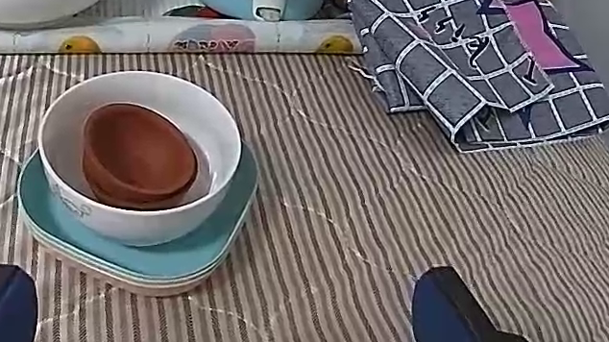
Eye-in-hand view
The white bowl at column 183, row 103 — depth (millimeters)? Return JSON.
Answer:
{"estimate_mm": 394}
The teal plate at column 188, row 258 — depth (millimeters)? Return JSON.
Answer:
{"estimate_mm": 342}
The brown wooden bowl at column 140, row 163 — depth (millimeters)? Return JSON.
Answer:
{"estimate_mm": 365}
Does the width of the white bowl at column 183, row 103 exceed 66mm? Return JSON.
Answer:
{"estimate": true}
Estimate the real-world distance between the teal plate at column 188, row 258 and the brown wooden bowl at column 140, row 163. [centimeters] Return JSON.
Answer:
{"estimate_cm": 6.7}
